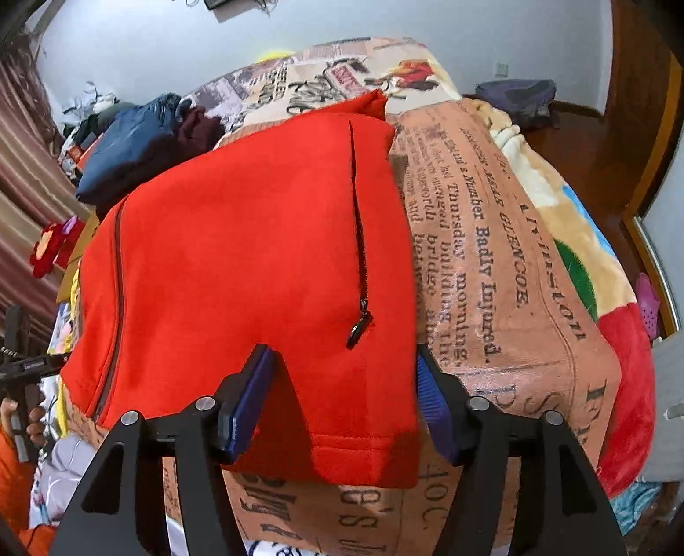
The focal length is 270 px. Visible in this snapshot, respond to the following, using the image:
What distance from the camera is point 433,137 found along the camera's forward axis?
0.208 metres

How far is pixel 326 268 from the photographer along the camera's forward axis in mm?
112

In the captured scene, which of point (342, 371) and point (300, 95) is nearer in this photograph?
point (342, 371)

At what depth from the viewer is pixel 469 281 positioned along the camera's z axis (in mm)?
115

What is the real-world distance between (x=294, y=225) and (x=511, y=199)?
150mm

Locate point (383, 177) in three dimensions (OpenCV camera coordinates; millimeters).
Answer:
(22, -54, 136)

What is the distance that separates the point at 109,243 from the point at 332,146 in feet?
0.571

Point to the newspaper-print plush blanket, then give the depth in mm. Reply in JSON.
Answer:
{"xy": [490, 274], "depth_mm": 115}

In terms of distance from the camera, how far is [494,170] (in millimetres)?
172

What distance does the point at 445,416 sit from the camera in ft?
0.224

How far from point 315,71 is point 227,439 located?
71.4cm

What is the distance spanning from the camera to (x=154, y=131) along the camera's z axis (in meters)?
0.310

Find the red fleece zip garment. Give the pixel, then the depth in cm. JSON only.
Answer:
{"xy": [239, 265], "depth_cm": 12.7}

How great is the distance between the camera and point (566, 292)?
10.9 centimetres

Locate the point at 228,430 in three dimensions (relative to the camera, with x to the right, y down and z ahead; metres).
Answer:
(-0.031, 0.041, 0.061)

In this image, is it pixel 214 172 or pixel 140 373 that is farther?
pixel 214 172

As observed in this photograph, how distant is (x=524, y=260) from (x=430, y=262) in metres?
0.054

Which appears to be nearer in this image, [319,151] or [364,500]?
[364,500]

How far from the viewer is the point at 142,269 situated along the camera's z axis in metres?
0.139
